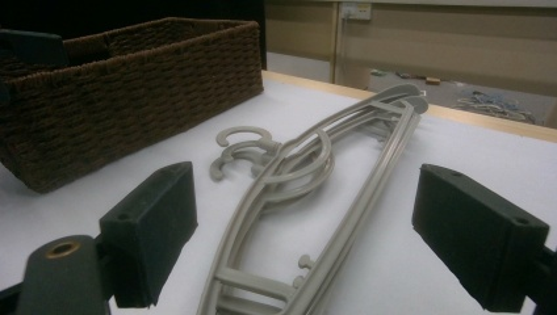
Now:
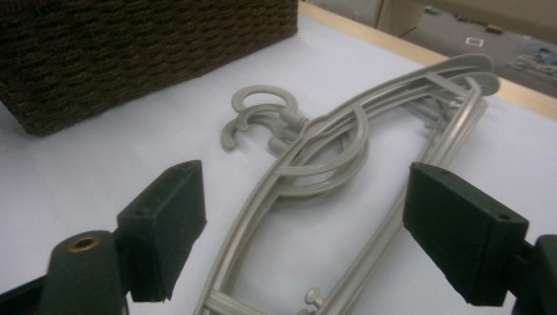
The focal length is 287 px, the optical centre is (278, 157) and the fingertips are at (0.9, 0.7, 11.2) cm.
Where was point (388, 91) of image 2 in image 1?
[343, 118]
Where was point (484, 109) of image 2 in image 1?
[418, 121]
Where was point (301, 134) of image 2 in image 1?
[277, 153]
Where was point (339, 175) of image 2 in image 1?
[315, 179]
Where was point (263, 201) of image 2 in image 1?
[252, 204]
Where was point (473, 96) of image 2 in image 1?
[408, 112]
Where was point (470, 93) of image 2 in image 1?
[406, 110]
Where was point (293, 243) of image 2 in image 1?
[283, 240]
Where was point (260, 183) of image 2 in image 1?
[248, 192]
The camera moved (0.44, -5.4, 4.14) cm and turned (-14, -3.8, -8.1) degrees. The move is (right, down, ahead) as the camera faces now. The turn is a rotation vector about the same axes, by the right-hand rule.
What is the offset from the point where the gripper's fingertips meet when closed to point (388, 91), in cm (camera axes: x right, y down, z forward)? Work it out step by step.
Same point in image 1: (343, 118)
Lens distortion: small
Without the rotation = (343, 118) rotated by (14, 3.8, 8.1) degrees = (379, 53)
Parallax in y = 53 - 91 = -38 px
Pixels from centre = 53 - 157 = -104 px
Depth = (focal length × move down - pixels from centre × move ahead) / parallax = (287 × (-5.4) - (-104) × 4.14) / (-38) = (-1549.8 - (-430.56)) / (-38) = -1119.24 / (-38) = 29.5 cm
Right of the camera = (x - centre x) × depth / focal length = (388 - 278) × 29.5 / 287 = 11.3 cm
Down from the camera = (y - centre y) × depth / focal length = (91 - 157) × 29.5 / 287 = -6.8 cm
From the fingertips = (right, down, depth) - fingertips = (11.3, -6.8, 29.5) - (0.9, 0.7, 11.2) = (10.4, -7.5, 18.3) cm
Would the fingertips close on that exact spot? no
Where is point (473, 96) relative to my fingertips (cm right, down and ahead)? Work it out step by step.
Same point in image 1: (408, 112)
Lens distortion: small
Without the rotation = (408, 112) rotated by (14, 3.8, 8.1) degrees = (452, 56)
Parallax in y = 56 - 96 = -40 px
Pixels from centre = 56 - 157 = -101 px
Depth = (focal length × move down - pixels from centre × move ahead) / parallax = (287 × (-5.4) - (-101) × 4.14) / (-40) = (-1549.8 - (-418.14)) / (-40) = -1131.66 / (-40) = 28.3 cm
Right of the camera ≈ 19.5 cm
Down from the camera ≈ -6.1 cm
From the fingertips = (right, down, depth) - fingertips = (19.5, -6.1, 28.3) - (0.9, 0.7, 11.2) = (18.6, -6.8, 17.1) cm
Would the fingertips close on that exact spot? no
